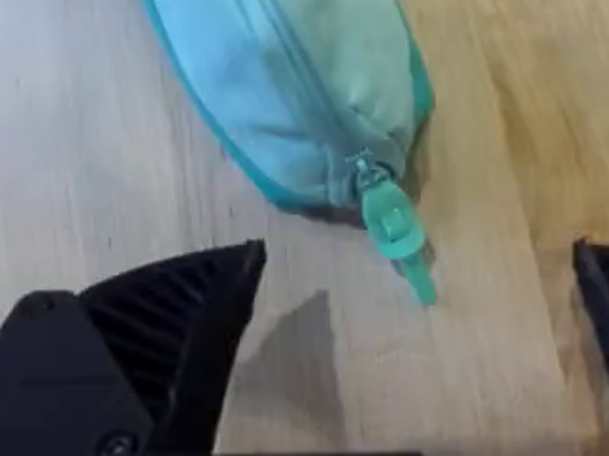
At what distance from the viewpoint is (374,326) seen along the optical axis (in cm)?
26.8

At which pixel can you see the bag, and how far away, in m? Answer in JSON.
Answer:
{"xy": [274, 21], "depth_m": 0.200}

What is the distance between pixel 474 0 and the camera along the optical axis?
0.282 m

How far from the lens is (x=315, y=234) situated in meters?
0.279

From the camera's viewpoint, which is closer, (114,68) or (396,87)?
(396,87)

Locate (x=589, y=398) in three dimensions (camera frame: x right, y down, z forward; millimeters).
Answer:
(105, 63, 245)

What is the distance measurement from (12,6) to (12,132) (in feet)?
0.197

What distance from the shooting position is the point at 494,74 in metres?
0.274

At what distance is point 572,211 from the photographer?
258mm

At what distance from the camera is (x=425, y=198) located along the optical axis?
272 mm

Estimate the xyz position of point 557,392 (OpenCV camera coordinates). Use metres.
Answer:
(0.093, 0.062, 0.248)

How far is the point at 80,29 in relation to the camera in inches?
12.61

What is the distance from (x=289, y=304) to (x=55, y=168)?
0.386ft

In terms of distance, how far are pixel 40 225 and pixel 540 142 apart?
20.9 cm

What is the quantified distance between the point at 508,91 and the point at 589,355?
10.9 centimetres

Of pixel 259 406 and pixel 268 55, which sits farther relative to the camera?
pixel 259 406

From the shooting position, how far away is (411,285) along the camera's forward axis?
0.261m

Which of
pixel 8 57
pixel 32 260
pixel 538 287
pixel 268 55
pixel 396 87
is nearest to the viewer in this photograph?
pixel 268 55
